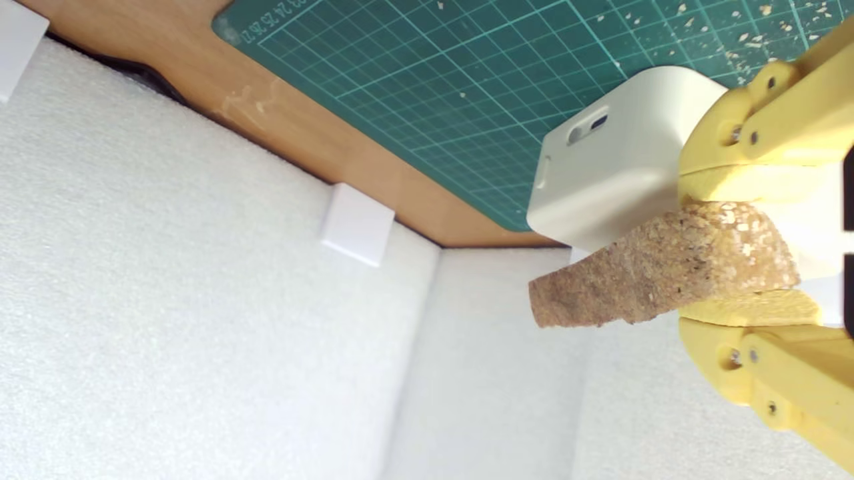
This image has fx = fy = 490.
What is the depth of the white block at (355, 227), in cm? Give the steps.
Physical size ~ 6.4 cm
Opposite edges: (347, 254), (366, 196)
Apparent size = sqrt((366 - 347)**2 + (254 - 196)**2) = 61 px
Depth = focal length * physical size / apparent size = 490 * 6.4 / 61 = 51.4 cm
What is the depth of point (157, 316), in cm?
39.1
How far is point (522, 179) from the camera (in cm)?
37.7
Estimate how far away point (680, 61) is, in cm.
22.6
